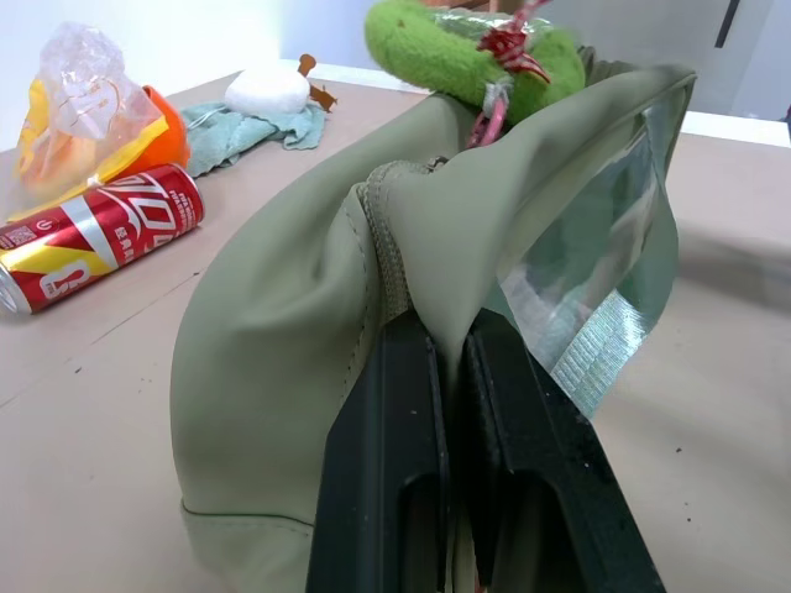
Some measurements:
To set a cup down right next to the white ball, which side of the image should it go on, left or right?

left

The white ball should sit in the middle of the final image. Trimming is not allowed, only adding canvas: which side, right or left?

left

